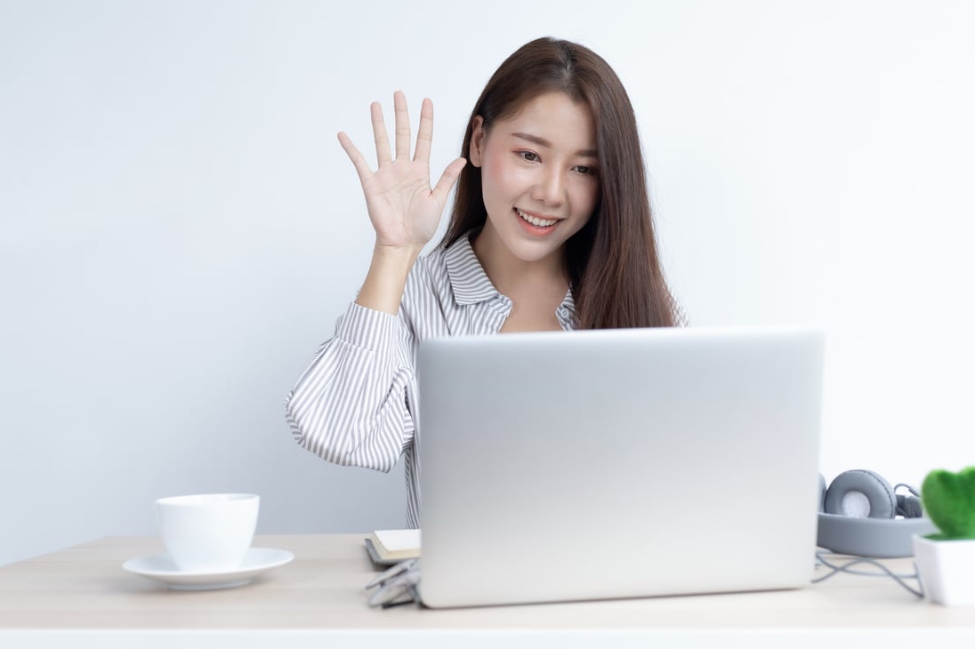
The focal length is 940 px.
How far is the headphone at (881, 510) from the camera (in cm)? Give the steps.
Edges: (817, 528), (935, 528)
Physical size parallel to the image plane ≈ 13.0 cm
Size in the image = 935 − 817 = 118 px
Distance from the camera = focal length × physical size ÷ size in the image = 940 × 13.0 ÷ 118 = 103.6 cm
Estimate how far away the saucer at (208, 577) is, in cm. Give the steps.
Edges: (124, 570), (294, 558)
Physical size parallel to the image plane ≈ 16.0 cm
Size in the image = √((294 − 124)² + (570 − 558)²) = 170 px
Distance from the camera = focal length × physical size ÷ size in the image = 940 × 16.0 ÷ 170 = 88.5 cm
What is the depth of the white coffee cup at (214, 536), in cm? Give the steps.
Edges: (158, 518), (258, 518)
Physical size parallel to the image plane ≈ 9.3 cm
Size in the image = 258 − 158 = 100 px
Distance from the camera = focal length × physical size ÷ size in the image = 940 × 9.3 ÷ 100 = 87.4 cm
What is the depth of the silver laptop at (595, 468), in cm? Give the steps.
Edges: (420, 468), (817, 468)
Physical size parallel to the image plane ≈ 32.2 cm
Size in the image = 817 − 420 = 397 px
Distance from the camera = focal length × physical size ÷ size in the image = 940 × 32.2 ÷ 397 = 76.2 cm
